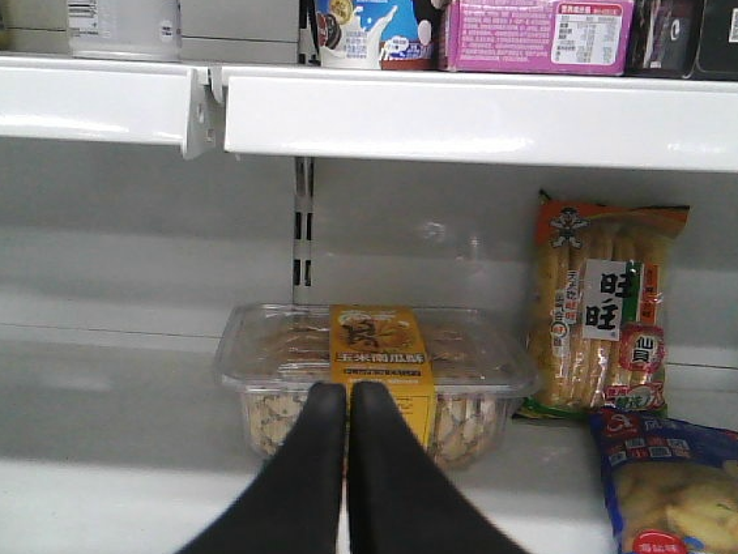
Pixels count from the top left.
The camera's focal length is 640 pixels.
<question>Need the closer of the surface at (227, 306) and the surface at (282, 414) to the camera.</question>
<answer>surface at (282, 414)</answer>
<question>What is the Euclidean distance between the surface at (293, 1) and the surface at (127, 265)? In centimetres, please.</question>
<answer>30.6</answer>
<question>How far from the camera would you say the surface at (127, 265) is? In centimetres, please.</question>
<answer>65.2</answer>
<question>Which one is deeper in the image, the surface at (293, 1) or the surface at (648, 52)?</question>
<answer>surface at (293, 1)</answer>
